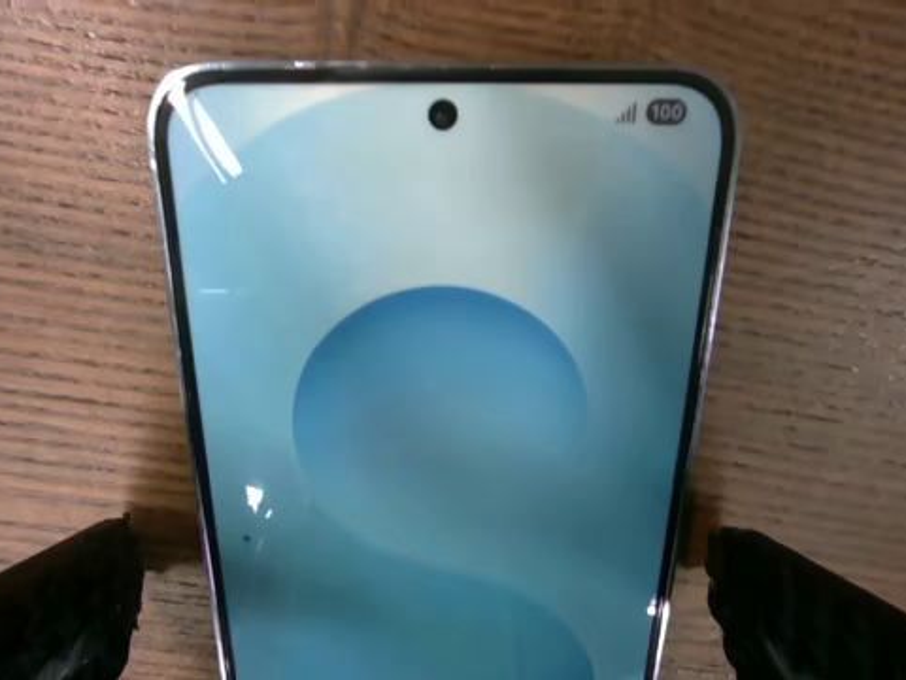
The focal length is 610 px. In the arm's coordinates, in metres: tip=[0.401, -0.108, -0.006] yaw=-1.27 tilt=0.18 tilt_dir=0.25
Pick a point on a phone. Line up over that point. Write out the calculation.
Phone: at (446, 225)
Where the gripper would land: (431, 558)
Gap right in the picture ≈ 0.001 m
Gap up in the picture ≈ 0.052 m
Picture right, in the arm's axes = (cos(yaw), sin(yaw)) = (cos(-1.27), sin(-1.27)) = (0.296, -0.955)
Picture up, in the arm's axes = (-sin(yaw), cos(yaw)) = (0.955, 0.296)
Move = gap right × picture right + gap up × picture up = 0.001 × (0.296, -0.955) + 0.052 × (0.955, 0.296) = (0.050, 0.014) m
New position = tip + move = (0.401, -0.108) + (0.050, 0.014) = (0.451, -0.094) m
Distance to move = √(0.050² + 0.014²) = 0.052 m
Lined up before moving (within 0.02 m)? 0.052 ≥ 0.02, so no
